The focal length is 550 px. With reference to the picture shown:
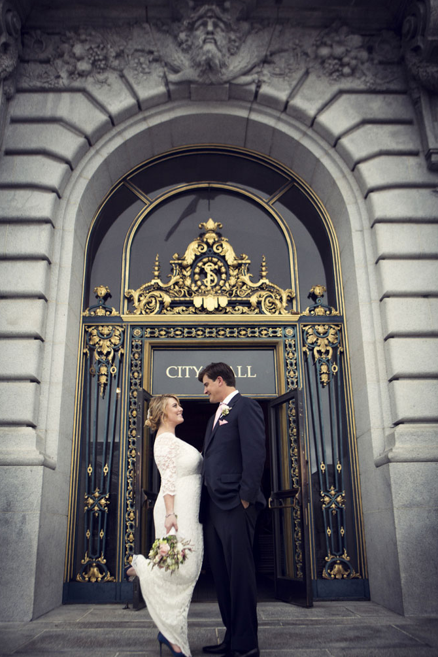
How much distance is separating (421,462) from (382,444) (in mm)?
672

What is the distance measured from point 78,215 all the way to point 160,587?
5.74 meters

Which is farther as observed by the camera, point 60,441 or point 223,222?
point 223,222

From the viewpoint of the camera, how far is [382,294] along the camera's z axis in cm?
769

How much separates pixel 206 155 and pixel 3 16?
364 centimetres

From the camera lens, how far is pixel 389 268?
25.4 ft

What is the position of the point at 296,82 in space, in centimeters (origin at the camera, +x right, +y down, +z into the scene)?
(122, -387, 875)

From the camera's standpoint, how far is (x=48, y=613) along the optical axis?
6.44 metres

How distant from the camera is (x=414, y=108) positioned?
27.9ft

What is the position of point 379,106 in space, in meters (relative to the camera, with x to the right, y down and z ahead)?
(2.47, -3.41, 8.55)

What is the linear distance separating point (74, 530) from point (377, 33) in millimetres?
8824

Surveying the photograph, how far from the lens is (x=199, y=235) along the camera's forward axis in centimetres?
911

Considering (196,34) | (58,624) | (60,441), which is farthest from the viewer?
(196,34)

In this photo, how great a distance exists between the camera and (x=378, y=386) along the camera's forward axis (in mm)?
7485

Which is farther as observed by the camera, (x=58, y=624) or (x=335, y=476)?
(x=335, y=476)

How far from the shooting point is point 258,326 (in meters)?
8.47

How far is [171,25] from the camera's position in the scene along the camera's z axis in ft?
29.1

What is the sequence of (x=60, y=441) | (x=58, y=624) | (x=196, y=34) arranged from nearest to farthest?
(x=58, y=624)
(x=60, y=441)
(x=196, y=34)

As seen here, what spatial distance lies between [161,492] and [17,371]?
10.8 ft

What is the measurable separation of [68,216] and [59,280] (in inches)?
41.8

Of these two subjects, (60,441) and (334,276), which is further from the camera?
(334,276)

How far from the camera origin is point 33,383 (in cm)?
706

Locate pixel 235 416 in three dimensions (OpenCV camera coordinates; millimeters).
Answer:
(141, 750, 4694)
